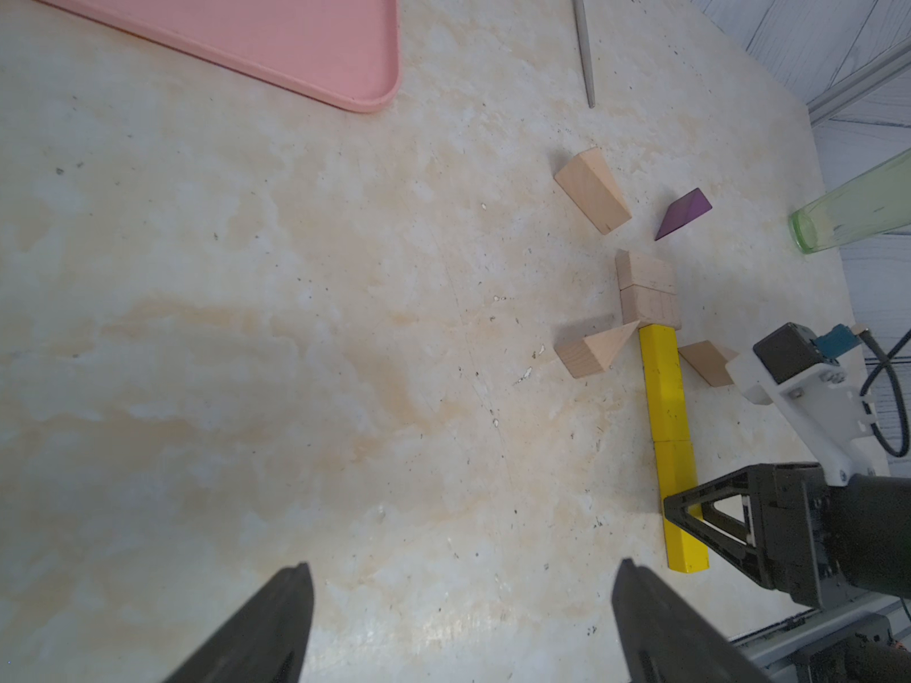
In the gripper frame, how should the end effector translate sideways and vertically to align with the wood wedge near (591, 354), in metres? right 0.096, down 0.028
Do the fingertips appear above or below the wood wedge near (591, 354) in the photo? below
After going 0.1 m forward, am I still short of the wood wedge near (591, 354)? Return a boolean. true
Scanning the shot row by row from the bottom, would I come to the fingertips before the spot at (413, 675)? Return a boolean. false
